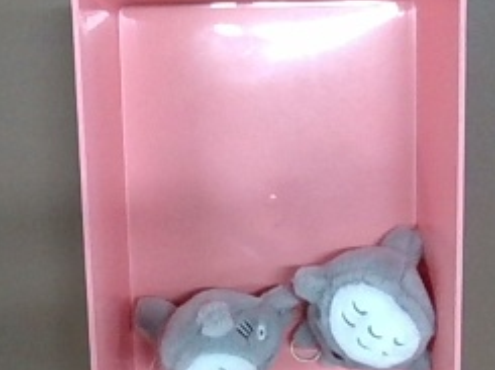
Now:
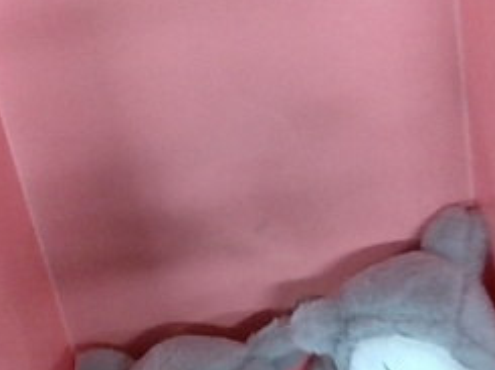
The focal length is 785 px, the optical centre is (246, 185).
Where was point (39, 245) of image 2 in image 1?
[128, 221]
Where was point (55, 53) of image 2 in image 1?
[168, 95]
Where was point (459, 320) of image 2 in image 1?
[401, 281]
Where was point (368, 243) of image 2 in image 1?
[345, 246]
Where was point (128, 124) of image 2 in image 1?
[204, 146]
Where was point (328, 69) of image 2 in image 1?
[334, 128]
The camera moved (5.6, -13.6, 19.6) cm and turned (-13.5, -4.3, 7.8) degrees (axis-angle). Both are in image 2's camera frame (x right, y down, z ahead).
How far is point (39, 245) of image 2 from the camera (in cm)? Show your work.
In image 1: (128, 221)
Lens distortion: small
With the camera's turn undone = (128, 221) rotated by (13.5, 4.3, -7.8) degrees = (180, 47)
Disparity in y = 47 − 245 = -198 px
Pixels from centre = 47 − 185 = -138 px
Depth = (focal length × move down − pixels from centre × move ahead) ÷ disparity = (785 × (-13.6) − (-138) × 19.6) ÷ (-198) = (-10676 − (-2704.8)) ÷ (-198) = -7971.2 ÷ (-198) = 40.3 cm
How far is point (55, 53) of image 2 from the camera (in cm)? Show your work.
In image 1: (168, 95)
Lens distortion: small
With the camera's turn undone = (168, 95) rotated by (13.5, 4.3, -7.8) degrees = (199, -92)
Disparity in y = -92 − 53 = -145 px
Pixels from centre = -92 − 185 = -277 px
Depth = (focal length × move down − pixels from centre × move ahead) ÷ disparity = (785 × (-13.6) − (-277) × 19.6) ÷ (-145) = (-10676 − (-5429.2)) ÷ (-145) = -5246.8 ÷ (-145) = 36.2 cm
